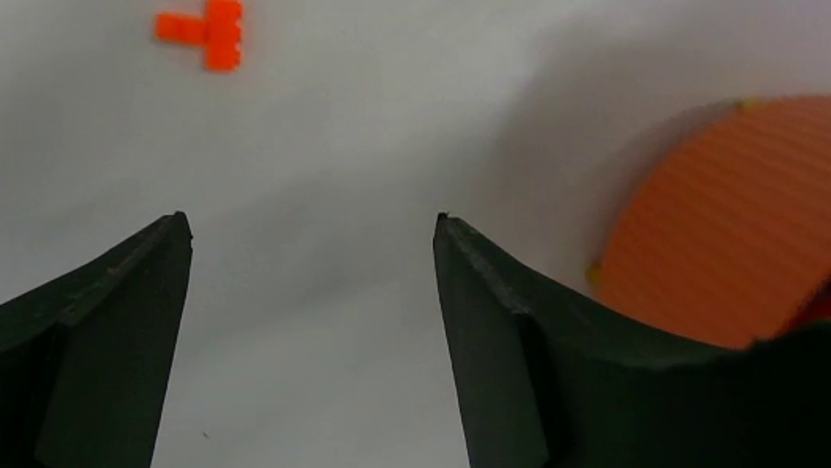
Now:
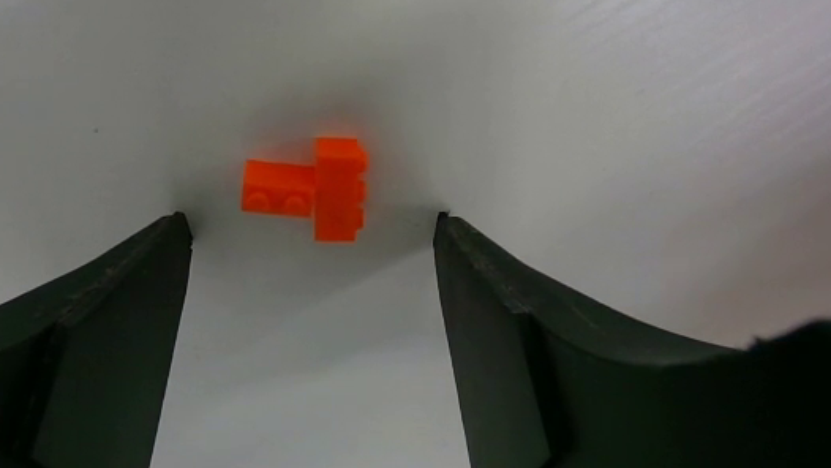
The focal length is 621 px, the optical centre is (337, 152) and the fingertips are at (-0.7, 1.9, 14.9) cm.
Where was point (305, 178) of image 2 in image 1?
[199, 25]
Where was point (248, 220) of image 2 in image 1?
[158, 50]
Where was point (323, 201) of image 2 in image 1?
[210, 39]
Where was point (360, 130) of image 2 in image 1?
out of view
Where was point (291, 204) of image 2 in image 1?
[188, 41]
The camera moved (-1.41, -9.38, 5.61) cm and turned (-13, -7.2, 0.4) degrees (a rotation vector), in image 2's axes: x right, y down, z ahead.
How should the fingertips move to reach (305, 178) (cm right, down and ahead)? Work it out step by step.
In image 1: (199, 25)
Lens distortion: small
With the camera's turn undone = (199, 25) rotated by (13, 7.2, -0.4) degrees = (271, -127)
Parallax in y = -127 − 178 = -305 px
Pixels from centre = -127 − 152 = -279 px
Depth = (focal length × move down − pixels from centre × move ahead) ÷ parallax = (621 × (-9.38) − (-279) × 5.61) ÷ (-305) = (-5824.98 − (-1565.19)) ÷ (-305) = -4259.79 ÷ (-305) = 14.0 cm
Right of the camera = (x − centre x) × depth ÷ focal length = (305 − 337) × 14.0 ÷ 621 = -0.7 cm
Down from the camera = (y − centre y) × depth ÷ focal length = (178 − 152) × 14.0 ÷ 621 = 0.6 cm
Offset = (right, down, depth) − fingertips = (-0.7, 0.6, 14.0) − (-0.7, 1.9, 14.9) = (0.0, -1.3, -0.9) cm
Is that point where the fingertips would close? maybe
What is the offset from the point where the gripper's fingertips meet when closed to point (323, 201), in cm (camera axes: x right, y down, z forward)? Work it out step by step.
In image 1: (210, 39)
Lens distortion: small
With the camera's turn undone = (210, 39) rotated by (13, 7.2, -0.4) degrees = (283, -111)
Parallax in y = -111 − 201 = -312 px
Pixels from centre = -111 − 152 = -263 px
Depth = (focal length × move down − pixels from centre × move ahead) ÷ parallax = (621 × (-9.38) − (-263) × 5.61) ÷ (-312) = (-5824.98 − (-1475.43)) ÷ (-312) = -4349.55 ÷ (-312) = 13.9 cm
Right of the camera = (x − centre x) × depth ÷ focal length = (323 − 337) × 13.9 ÷ 621 = -0.3 cm
Down from the camera = (y − centre y) × depth ÷ focal length = (201 − 152) × 13.9 ÷ 621 = 1.1 cm
Offset = (right, down, depth) − fingertips = (-0.3, 1.1, 13.9) − (-0.7, 1.9, 14.9) = (0.4, -0.8, -1.0) cm
Is that point where the fingertips would close? maybe
